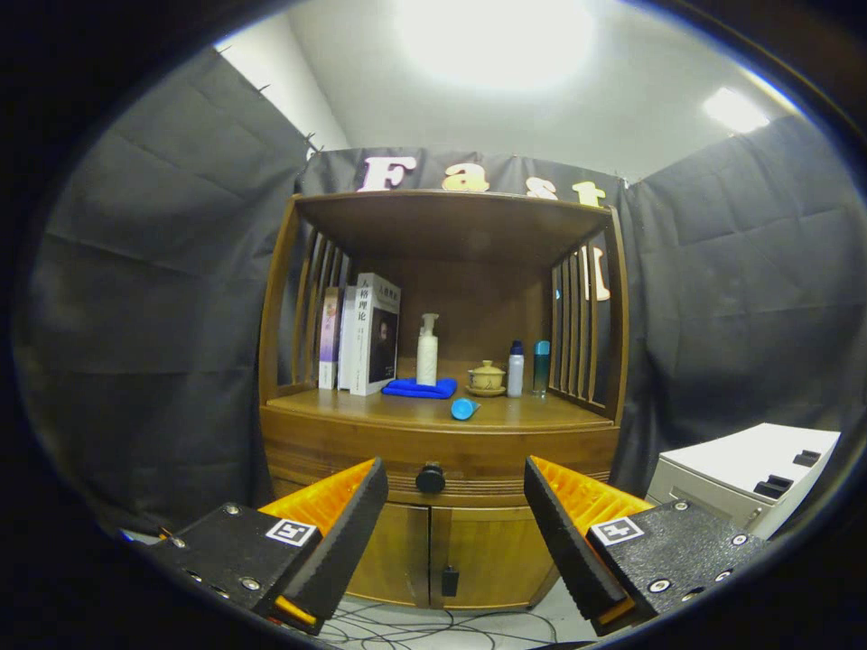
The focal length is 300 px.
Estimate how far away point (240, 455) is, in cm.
79.0
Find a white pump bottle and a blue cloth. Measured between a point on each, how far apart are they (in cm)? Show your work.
White pump bottle: pixel (429, 341), depth ≈ 64.4 cm
Blue cloth: pixel (400, 386), depth ≈ 59.0 cm
Gap across the image ≈ 11.9 cm
Depth gap = 64.4 - 59.0 = 5.4 cm
Total distance = sqrt(gap across the image^2 + depth gap^2) = sqrt(11.9^2 + 5.4^2) = 13.1 cm
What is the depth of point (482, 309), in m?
0.758
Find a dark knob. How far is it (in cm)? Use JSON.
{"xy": [429, 481], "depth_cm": 32.7}
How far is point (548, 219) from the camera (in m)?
0.477
